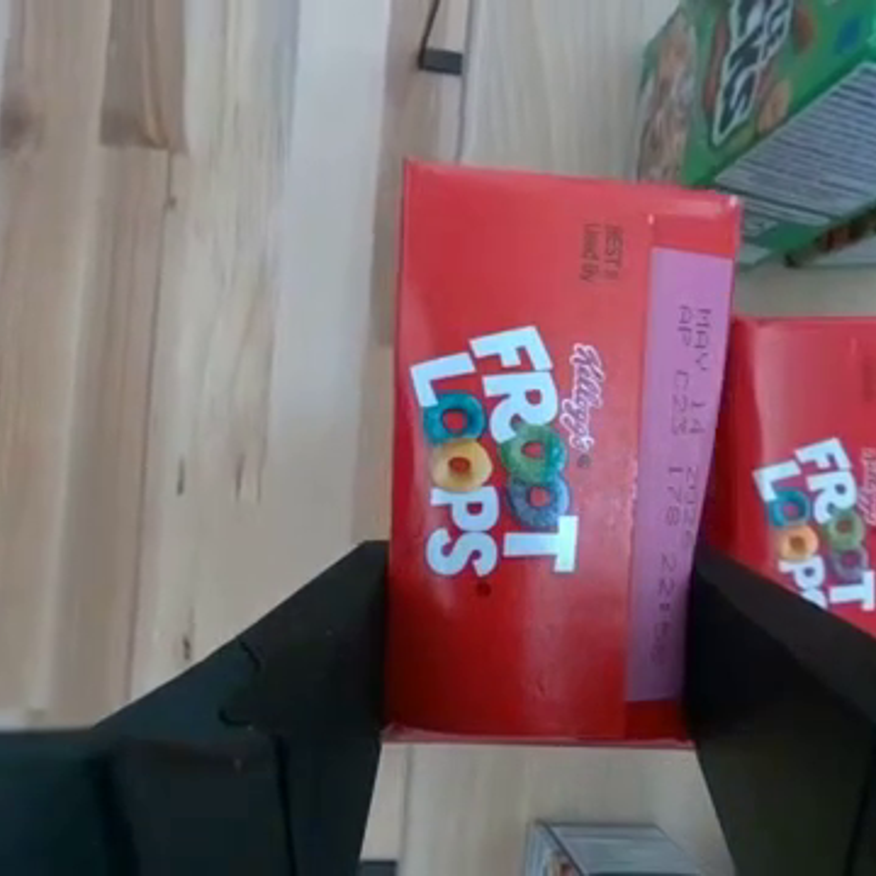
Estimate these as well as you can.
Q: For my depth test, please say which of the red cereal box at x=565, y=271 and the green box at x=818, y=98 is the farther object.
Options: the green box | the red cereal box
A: the green box
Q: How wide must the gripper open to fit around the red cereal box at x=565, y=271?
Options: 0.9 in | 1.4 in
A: 1.4 in
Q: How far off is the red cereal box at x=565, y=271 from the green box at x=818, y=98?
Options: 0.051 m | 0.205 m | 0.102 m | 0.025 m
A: 0.102 m
